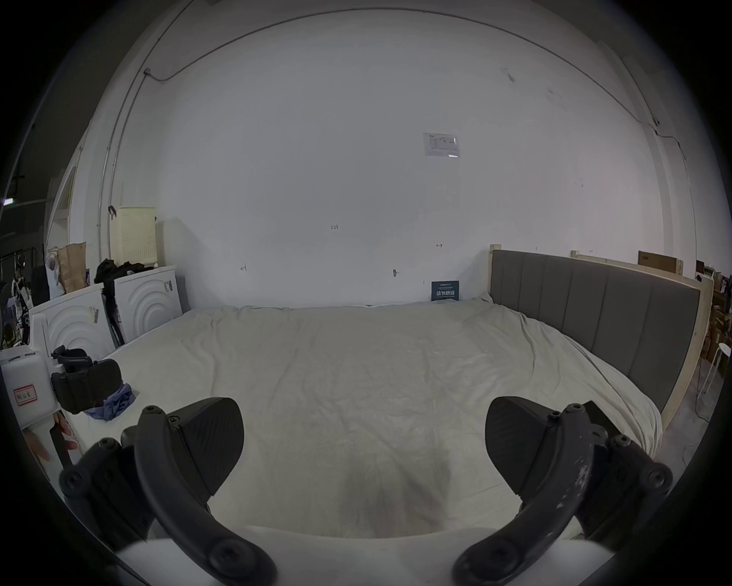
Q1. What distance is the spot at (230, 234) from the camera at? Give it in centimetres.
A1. 123.5

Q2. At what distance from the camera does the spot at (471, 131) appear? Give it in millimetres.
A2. 1027

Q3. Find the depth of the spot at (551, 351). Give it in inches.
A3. 19.5

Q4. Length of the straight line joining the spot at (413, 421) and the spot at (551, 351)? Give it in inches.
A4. 19.5

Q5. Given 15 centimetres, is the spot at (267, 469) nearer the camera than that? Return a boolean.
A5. false

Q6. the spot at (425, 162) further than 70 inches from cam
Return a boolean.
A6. false

